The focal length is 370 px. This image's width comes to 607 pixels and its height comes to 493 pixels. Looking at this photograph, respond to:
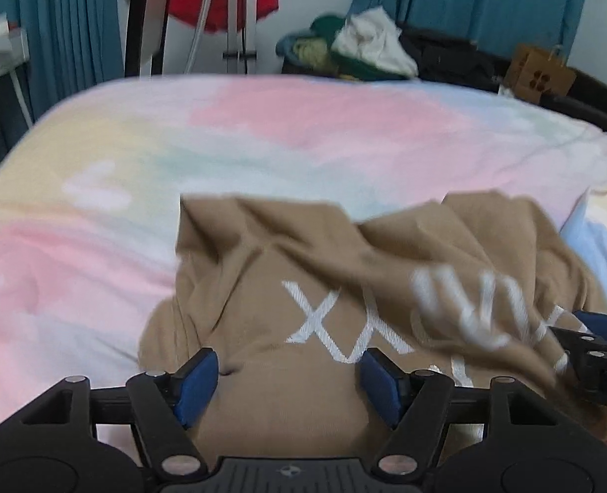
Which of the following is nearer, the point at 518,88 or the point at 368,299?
the point at 368,299

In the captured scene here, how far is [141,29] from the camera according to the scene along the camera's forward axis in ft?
2.971

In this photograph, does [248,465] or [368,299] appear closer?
[248,465]

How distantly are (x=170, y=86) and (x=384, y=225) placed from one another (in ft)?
1.442

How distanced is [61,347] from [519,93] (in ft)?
6.553

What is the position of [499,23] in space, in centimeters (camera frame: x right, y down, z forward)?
(106.2, -120.9, 152.9)

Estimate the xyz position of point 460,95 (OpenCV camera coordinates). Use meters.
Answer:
(0.306, -0.296, 0.639)

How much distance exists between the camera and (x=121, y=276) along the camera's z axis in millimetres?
225

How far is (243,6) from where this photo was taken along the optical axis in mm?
1093

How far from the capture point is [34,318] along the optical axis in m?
0.190

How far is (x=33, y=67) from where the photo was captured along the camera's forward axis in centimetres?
134.1

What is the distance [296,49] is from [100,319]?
159.2cm

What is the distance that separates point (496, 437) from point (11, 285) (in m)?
0.292

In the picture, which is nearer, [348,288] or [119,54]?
[348,288]

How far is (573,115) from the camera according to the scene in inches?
40.72

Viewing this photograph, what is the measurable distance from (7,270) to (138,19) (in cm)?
100.4

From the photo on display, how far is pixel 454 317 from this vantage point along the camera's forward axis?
0.183 meters

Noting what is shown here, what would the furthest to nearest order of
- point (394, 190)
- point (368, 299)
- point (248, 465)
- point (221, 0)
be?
point (221, 0)
point (394, 190)
point (368, 299)
point (248, 465)

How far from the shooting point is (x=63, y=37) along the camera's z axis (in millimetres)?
1336

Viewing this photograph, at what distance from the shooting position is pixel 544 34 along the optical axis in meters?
1.542

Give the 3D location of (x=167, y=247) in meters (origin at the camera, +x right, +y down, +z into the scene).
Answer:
(-0.095, 0.000, 0.250)

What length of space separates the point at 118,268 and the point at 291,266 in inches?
4.71

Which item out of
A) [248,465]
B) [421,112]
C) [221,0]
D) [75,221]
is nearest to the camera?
[248,465]
